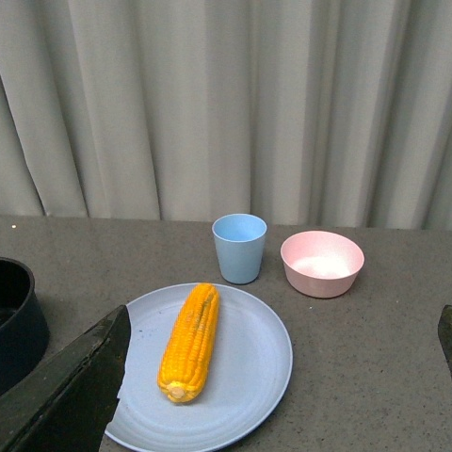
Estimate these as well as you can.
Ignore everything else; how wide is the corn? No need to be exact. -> approx. 5 cm
